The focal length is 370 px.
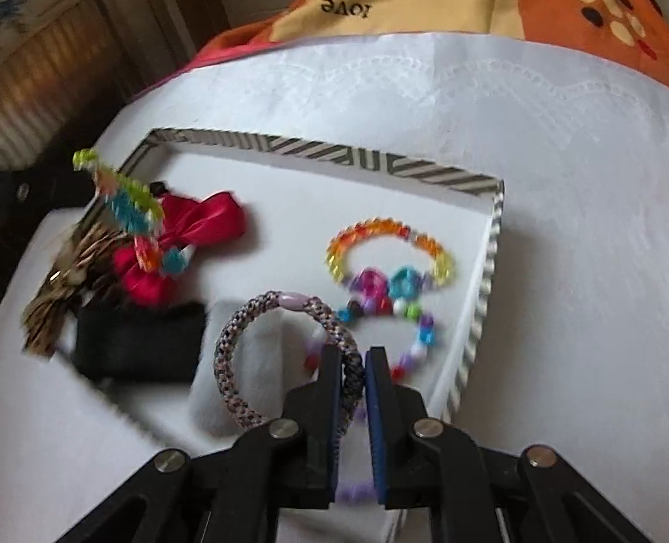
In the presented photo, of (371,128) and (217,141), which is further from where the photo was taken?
(217,141)

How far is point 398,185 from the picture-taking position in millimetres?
261

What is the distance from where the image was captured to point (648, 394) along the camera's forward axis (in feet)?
0.532

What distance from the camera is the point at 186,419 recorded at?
0.693 feet

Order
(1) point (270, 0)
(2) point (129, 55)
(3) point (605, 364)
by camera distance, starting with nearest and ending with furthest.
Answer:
(3) point (605, 364), (2) point (129, 55), (1) point (270, 0)

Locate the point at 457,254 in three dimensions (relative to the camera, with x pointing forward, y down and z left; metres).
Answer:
(0.234, -0.011, -0.081)

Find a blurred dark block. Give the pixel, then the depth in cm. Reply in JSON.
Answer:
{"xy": [136, 344], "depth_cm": 21.0}

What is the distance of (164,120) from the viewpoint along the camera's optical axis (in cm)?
36.2

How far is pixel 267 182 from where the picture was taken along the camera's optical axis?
297 mm

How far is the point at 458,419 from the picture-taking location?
18.7 cm

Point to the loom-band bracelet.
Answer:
[130,206]

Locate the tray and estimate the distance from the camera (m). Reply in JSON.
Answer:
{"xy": [364, 161], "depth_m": 0.256}

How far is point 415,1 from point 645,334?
0.366 m

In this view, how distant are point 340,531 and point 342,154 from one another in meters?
0.247

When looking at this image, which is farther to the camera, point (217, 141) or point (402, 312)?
point (217, 141)

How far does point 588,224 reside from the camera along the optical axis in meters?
0.228

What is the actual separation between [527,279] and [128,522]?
0.244m

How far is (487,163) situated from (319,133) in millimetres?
140

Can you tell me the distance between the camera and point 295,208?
277 millimetres

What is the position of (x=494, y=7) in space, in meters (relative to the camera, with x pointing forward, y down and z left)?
(0.269, -0.262, -0.157)

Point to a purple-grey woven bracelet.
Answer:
(244, 332)
